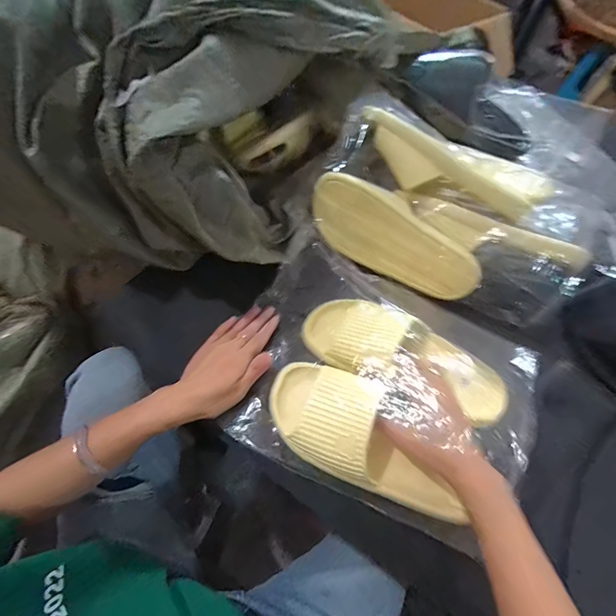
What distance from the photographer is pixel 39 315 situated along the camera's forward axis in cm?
54.5

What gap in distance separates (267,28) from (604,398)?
623 millimetres

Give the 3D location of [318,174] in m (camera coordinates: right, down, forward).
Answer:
(0.015, -0.190, 0.486)

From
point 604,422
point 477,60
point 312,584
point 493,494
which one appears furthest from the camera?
point 477,60

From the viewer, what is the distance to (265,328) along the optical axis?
1.419 ft

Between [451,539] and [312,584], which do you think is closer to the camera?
[451,539]

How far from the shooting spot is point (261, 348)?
0.418 meters

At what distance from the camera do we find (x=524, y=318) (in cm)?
45.6

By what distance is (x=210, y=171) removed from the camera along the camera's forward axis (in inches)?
14.47

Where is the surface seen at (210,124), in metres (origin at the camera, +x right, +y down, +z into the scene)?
(-0.099, -0.186, 0.347)

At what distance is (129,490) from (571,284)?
59.0 centimetres

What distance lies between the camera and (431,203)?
1.588 feet

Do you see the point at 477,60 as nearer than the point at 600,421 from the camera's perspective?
No

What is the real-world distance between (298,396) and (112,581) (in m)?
0.255

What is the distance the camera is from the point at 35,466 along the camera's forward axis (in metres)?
0.335

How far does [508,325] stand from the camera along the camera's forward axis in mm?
466

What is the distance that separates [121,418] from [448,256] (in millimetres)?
427

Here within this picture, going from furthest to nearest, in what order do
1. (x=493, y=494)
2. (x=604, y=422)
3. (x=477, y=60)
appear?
(x=477, y=60)
(x=604, y=422)
(x=493, y=494)

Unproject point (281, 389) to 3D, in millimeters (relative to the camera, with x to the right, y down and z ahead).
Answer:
(-31, 94, 394)

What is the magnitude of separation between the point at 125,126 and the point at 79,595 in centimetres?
42.9

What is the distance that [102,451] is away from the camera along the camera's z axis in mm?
345

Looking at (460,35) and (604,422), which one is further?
(460,35)

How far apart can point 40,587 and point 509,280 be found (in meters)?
0.589
